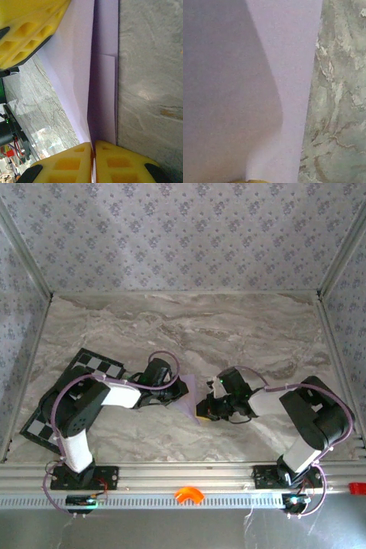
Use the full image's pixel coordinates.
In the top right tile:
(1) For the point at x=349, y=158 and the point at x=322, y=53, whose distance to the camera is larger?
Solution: the point at x=349, y=158
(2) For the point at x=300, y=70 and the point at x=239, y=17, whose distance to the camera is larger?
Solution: the point at x=300, y=70
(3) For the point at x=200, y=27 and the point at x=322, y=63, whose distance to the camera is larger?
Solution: the point at x=322, y=63
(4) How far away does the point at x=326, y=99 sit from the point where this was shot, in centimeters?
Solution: about 12.6 centimeters
